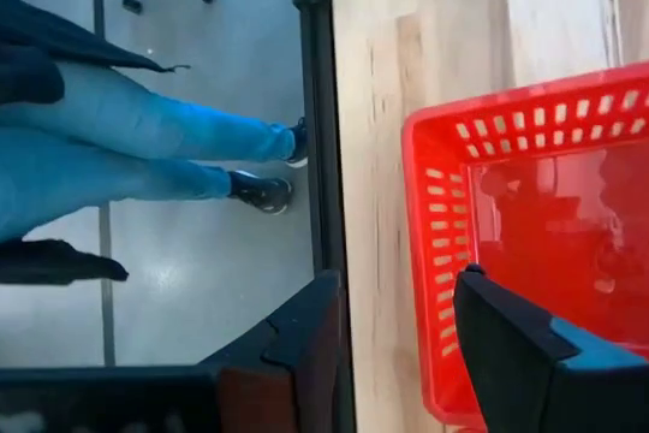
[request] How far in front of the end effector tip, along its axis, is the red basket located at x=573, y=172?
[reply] around 7.4 centimeters
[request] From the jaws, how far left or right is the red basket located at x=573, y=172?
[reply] right: 8.4 centimeters
